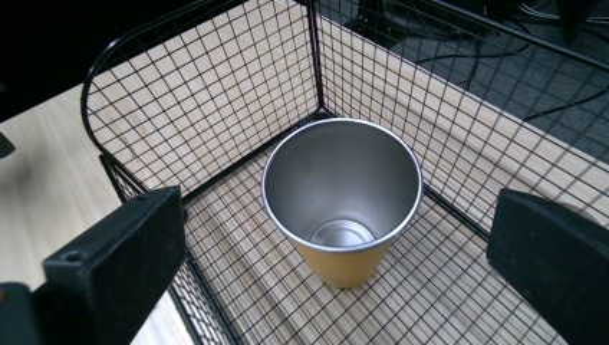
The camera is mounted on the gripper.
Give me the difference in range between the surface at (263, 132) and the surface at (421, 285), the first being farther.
11cm.
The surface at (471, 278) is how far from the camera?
24cm.
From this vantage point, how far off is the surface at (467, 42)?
132cm.
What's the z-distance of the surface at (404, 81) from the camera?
37cm.
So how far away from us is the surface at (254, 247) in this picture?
28cm.
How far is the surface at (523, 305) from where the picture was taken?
23cm.
